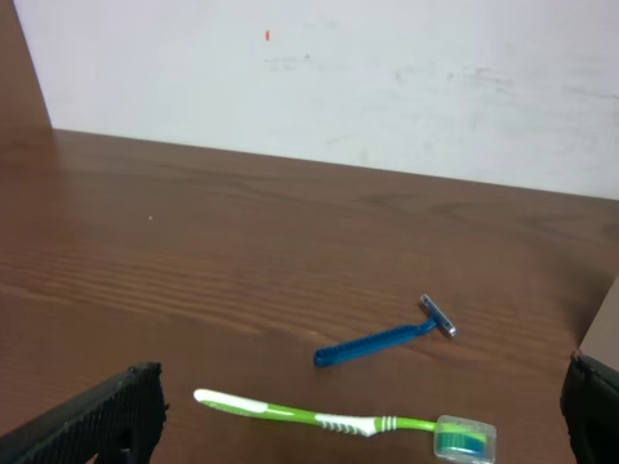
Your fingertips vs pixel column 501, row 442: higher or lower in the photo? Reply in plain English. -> The fingertips are higher in the photo.
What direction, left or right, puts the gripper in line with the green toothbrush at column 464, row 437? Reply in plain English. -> The lateral correction needed for the green toothbrush at column 464, row 437 is to the right.
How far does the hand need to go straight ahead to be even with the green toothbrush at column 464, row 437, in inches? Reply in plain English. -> The fingertips would come level with the green toothbrush at column 464, row 437 after a forward move of 4.0in.
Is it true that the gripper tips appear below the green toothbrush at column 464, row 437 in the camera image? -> No.
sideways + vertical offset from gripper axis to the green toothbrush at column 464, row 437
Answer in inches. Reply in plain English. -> To line the gripper up with the green toothbrush at column 464, row 437 in its own frame, it should move 2.7in right and 5.9in down.
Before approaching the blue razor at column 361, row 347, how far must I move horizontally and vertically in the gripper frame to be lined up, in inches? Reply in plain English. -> Aligning the claw with the blue razor at column 361, row 347 in the gripper's frame takes 0.3in right and 5.7in down.
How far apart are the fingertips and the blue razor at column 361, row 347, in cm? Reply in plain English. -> The blue razor at column 361, row 347 sits 22.8cm from the gripper's fingertips.
